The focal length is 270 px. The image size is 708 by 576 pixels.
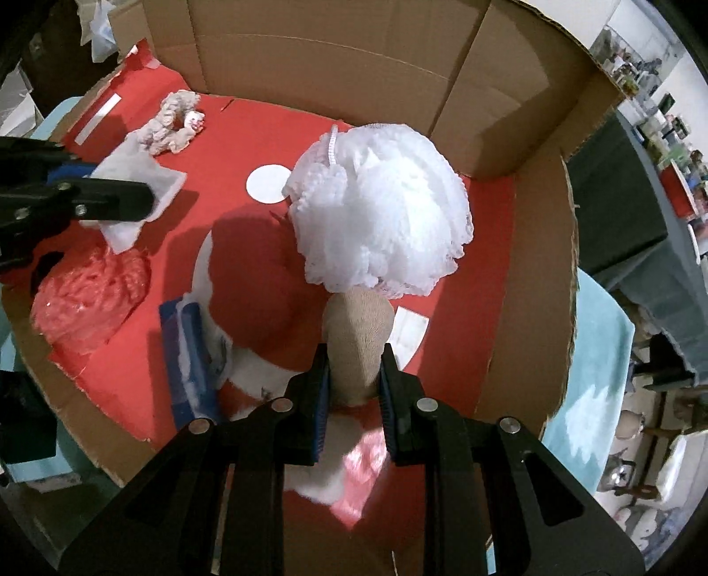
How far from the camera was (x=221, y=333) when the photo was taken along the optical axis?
0.127 m

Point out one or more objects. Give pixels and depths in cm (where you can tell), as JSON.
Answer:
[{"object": "red Santa hat", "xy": [252, 274], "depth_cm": 13.9}, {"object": "box walls", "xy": [531, 274], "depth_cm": 10.8}, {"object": "red mesh ball", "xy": [88, 301]}, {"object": "blue tissue pack", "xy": [188, 354], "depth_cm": 10.9}, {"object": "teal tablecloth", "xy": [593, 398]}, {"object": "white mesh bath pouf", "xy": [380, 212]}]

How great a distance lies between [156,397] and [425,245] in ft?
0.506

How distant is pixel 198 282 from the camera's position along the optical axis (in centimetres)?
13.3

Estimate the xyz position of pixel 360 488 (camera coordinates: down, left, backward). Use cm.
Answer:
(10.6, -0.5, -11.2)

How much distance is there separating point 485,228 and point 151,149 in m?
0.246

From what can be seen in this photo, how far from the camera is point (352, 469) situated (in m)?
0.115

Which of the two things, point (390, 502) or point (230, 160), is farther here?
point (230, 160)

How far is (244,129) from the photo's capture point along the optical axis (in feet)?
0.570

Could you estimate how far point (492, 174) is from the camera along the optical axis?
0.168 m

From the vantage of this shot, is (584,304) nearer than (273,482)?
No

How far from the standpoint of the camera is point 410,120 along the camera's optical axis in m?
0.161

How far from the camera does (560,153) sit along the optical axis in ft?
0.340

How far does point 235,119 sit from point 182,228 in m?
0.103

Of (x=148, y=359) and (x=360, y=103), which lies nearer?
(x=148, y=359)

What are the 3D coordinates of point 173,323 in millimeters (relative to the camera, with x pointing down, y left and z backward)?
(20, 88, -113)

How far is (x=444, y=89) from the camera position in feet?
0.421

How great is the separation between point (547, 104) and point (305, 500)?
9.89 inches
